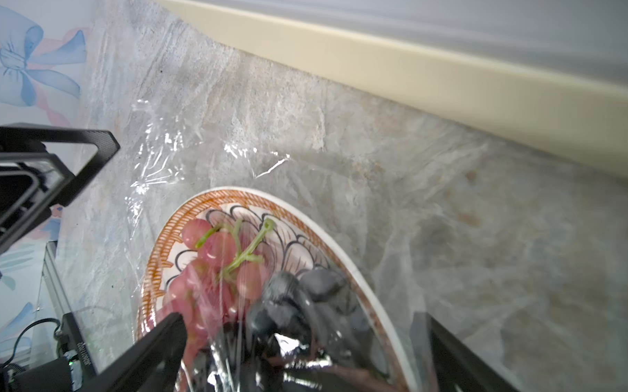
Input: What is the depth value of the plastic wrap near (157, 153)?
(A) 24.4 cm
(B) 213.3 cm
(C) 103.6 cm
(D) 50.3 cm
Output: A
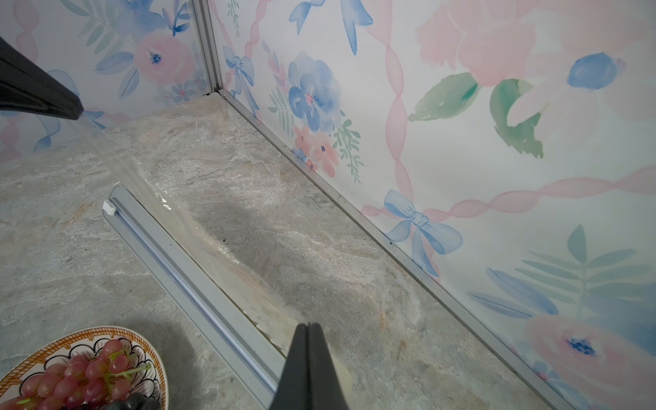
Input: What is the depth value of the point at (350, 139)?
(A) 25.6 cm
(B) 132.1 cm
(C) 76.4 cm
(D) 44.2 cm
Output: D
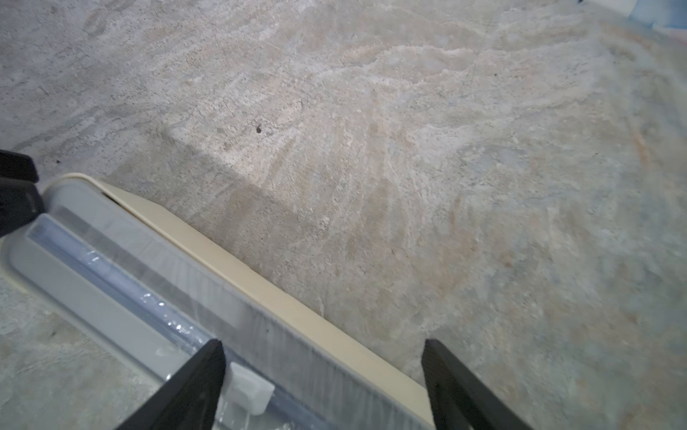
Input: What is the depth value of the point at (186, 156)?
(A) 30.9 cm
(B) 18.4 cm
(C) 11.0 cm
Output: B
